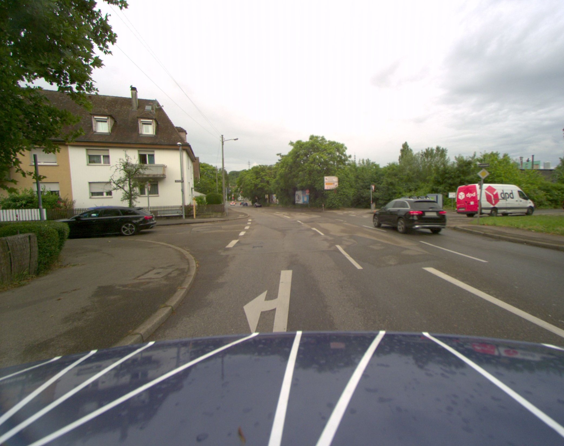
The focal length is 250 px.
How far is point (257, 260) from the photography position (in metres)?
7.43

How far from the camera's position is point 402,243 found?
30.0 feet

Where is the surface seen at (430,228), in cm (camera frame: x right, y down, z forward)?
(578, 19, 911)

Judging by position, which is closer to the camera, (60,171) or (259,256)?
(259,256)

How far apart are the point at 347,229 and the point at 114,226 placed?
1212cm

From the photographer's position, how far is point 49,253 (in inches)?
222

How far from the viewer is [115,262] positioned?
718 cm

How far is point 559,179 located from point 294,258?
50.7m

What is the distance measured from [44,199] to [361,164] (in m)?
49.1

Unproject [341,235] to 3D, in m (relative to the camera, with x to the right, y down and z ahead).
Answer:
(2.91, 0.59, 11.59)

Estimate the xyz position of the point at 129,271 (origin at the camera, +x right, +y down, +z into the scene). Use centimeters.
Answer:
(-365, 115, 636)

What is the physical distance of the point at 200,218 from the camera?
21.4 metres

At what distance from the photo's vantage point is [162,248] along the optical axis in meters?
9.26

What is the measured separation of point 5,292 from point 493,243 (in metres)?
13.7

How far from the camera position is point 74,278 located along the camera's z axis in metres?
5.89

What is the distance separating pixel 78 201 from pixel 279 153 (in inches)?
1378

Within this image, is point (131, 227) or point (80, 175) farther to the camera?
point (80, 175)

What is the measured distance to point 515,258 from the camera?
661cm

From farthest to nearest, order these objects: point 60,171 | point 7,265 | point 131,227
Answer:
point 60,171, point 131,227, point 7,265

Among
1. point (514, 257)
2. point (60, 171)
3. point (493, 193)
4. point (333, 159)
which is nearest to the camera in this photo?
point (514, 257)

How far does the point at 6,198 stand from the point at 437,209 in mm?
13002

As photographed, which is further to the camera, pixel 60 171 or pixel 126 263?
pixel 60 171

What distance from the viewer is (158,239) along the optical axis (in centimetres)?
1251
